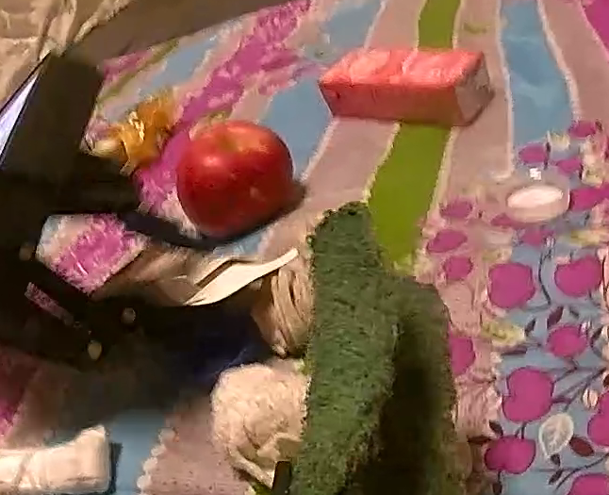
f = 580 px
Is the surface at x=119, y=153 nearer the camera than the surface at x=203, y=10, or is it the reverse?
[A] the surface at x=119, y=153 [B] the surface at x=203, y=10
[A]
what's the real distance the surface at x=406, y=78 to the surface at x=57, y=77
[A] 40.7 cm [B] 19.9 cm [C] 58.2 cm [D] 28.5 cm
[D]
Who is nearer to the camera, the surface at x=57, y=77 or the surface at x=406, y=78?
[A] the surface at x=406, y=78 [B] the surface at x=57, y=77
[B]
